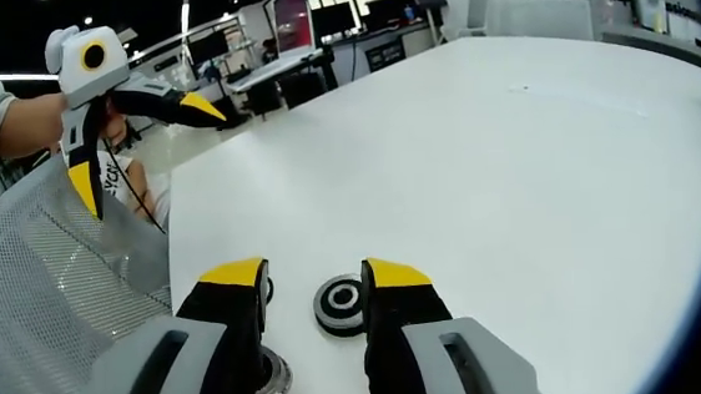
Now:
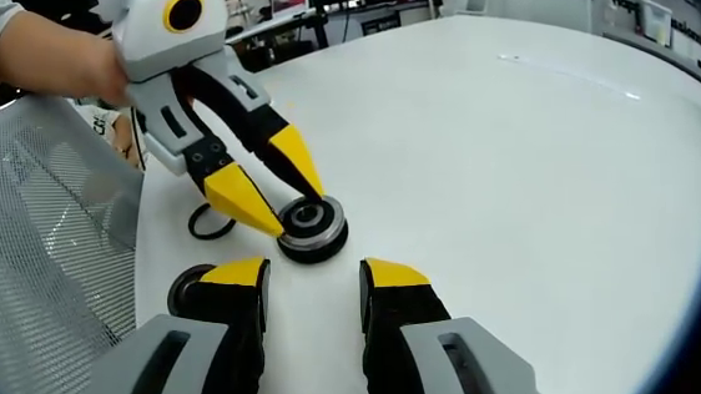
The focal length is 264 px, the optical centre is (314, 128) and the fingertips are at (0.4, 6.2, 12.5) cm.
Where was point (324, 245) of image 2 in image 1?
[357, 323]
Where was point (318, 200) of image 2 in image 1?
[349, 281]
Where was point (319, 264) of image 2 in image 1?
[351, 338]
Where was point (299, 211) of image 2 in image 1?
[336, 292]
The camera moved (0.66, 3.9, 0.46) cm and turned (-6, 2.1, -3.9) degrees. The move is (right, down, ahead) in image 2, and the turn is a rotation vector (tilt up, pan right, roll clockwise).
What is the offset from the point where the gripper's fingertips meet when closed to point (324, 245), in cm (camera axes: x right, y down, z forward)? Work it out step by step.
In image 1: (357, 323)
Lens distortion: too large to triangulate
Depth ≈ 13.2 cm
Right of the camera ≈ 0.5 cm
Down from the camera ≈ 6.3 cm
Offset = (right, down, depth) - fingertips = (0.5, 6.3, 13.2) - (0.4, 6.2, 12.5) = (0.1, 0.1, 0.7) cm
Between the fingers? maybe
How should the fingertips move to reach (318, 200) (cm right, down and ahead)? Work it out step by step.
In image 1: (349, 281)
Lens distortion: too large to triangulate
Depth ≈ 15.3 cm
Right of the camera = (x - centre x) × depth / focal length = (318 - 314) × 15.3 / 264 = 0.2 cm
Down from the camera = (y - centre y) × depth / focal length = (200 - 128) × 15.3 / 264 = 4.2 cm
Offset = (right, down, depth) - fingertips = (0.2, 4.2, 15.3) - (0.4, 6.2, 12.5) = (-0.2, -2.0, 2.8) cm
Between the fingers? no
